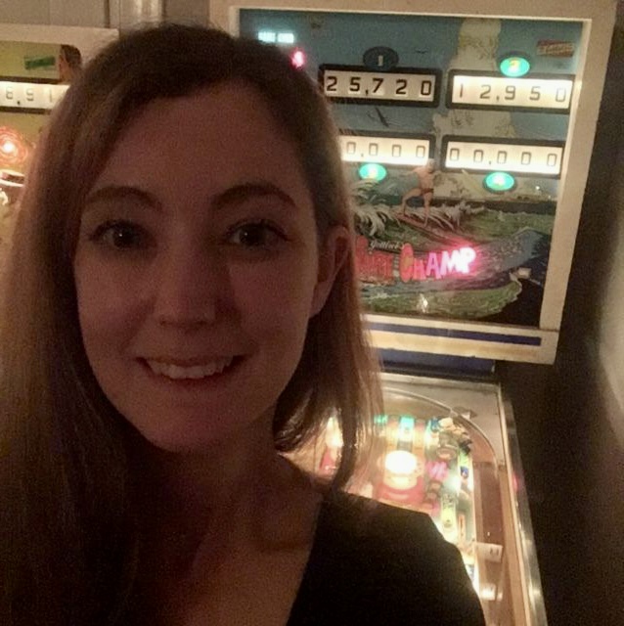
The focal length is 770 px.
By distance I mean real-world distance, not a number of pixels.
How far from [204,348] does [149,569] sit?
25 centimetres

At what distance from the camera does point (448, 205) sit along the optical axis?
1.19 m

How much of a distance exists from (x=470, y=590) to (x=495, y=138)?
0.69 m

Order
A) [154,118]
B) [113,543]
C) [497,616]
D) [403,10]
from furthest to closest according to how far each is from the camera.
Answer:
[403,10] → [497,616] → [113,543] → [154,118]

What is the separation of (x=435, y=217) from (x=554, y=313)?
246mm

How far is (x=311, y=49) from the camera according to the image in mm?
1150

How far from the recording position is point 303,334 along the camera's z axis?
628 mm

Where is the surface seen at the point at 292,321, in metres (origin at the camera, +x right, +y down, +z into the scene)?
(-0.01, 0.01, 0.60)

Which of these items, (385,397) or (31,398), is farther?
(385,397)

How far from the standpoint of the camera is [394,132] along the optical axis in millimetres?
1170

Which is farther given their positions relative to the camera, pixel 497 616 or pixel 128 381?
pixel 497 616

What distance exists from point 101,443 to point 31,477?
78mm

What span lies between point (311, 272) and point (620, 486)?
2.65 ft

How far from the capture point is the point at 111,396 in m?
0.61

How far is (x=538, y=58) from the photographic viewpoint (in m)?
1.10

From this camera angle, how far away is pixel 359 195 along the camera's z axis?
122 cm

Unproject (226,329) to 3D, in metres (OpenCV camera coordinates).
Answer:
(-0.06, 0.01, 0.57)

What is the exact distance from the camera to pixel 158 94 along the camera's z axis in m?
0.59

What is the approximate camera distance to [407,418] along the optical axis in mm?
1242

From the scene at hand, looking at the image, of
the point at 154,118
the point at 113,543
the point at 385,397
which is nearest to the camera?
the point at 154,118

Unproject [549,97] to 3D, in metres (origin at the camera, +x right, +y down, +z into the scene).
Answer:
(0.34, -0.31, 1.11)

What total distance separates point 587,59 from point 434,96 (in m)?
0.22
